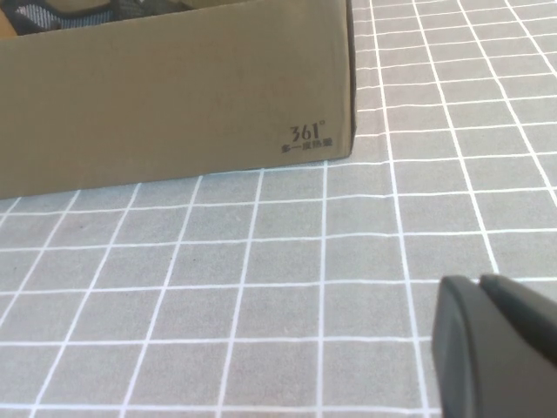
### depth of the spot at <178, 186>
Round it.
16 in

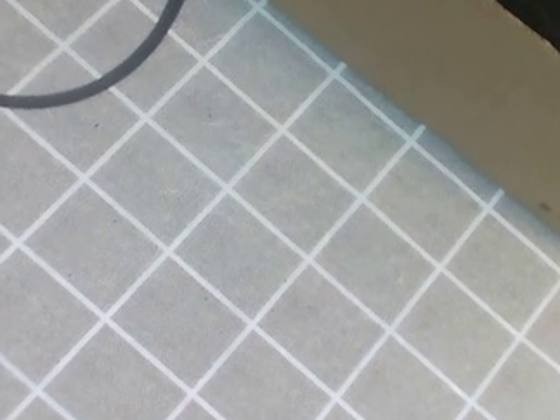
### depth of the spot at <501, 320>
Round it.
19 in

